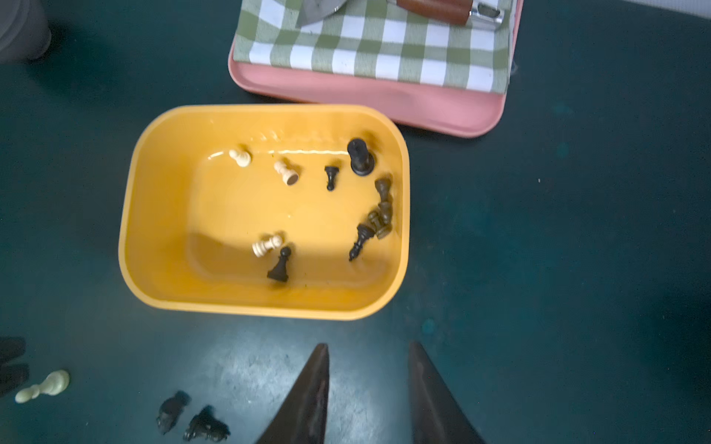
In which direction and by how much should the end effector translate sideways to align with the storage box at 153,230?
Answer: left: 19.8 centimeters
How far forward of the tool tip is the storage box at 153,230, along the tool axis?
Answer: 14.2 centimeters
Is moving up or moving down in the wrist cam view what aims the gripper at the pink tray at 347,94?
Answer: up
How far ahead of the fingertips, along the gripper's axis, is the pink tray at 347,94?
Answer: 24.8 centimeters
